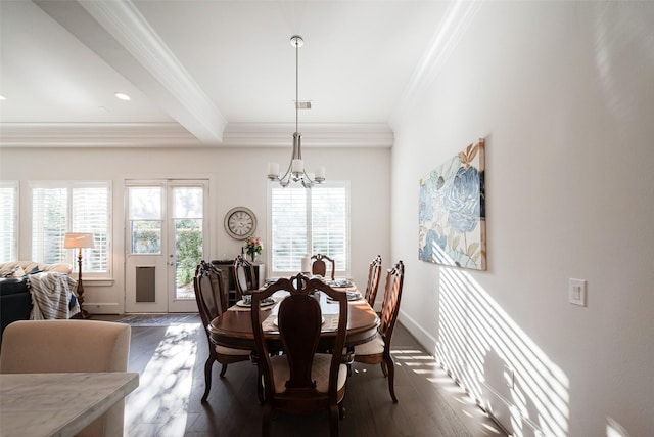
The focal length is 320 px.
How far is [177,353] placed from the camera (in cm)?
362

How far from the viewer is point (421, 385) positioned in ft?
9.23

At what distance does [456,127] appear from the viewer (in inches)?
115

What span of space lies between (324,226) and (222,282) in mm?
3005

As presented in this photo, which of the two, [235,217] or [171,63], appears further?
[235,217]

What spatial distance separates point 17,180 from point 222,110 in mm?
3972

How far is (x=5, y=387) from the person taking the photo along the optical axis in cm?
96

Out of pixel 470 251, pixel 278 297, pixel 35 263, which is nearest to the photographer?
pixel 470 251

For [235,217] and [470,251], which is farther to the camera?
[235,217]

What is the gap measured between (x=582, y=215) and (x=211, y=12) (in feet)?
9.84

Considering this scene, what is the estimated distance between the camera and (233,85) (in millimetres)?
4000

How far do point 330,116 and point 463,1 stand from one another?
271cm

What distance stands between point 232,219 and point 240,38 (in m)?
3.19

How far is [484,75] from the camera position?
8.02 ft

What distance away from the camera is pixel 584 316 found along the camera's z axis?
154cm

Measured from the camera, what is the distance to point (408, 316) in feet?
14.8

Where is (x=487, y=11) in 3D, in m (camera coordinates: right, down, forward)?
(1.20, -1.54, 2.38)

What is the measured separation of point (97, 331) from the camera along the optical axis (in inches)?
53.9

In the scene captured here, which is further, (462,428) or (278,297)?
(278,297)

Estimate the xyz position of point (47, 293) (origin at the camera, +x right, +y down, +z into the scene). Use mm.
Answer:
(-3561, 950, 4070)

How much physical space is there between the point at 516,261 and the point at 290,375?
157 cm

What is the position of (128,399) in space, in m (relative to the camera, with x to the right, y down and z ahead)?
(-1.61, 1.47, 2.60)

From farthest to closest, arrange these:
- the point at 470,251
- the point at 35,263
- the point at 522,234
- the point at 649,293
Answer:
1. the point at 35,263
2. the point at 470,251
3. the point at 522,234
4. the point at 649,293
